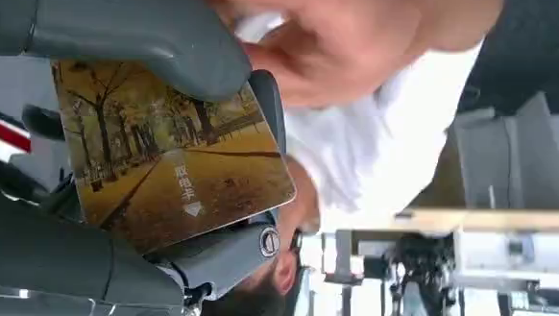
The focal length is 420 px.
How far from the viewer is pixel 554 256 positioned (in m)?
2.119

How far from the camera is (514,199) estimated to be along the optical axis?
2.206m

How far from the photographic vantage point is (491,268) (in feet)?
7.124

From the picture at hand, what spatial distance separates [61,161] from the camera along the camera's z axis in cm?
113.9

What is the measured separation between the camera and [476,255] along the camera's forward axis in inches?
86.53

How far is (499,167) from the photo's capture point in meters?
2.265

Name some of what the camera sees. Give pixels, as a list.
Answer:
- card (172, 158)

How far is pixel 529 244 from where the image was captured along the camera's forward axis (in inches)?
84.75
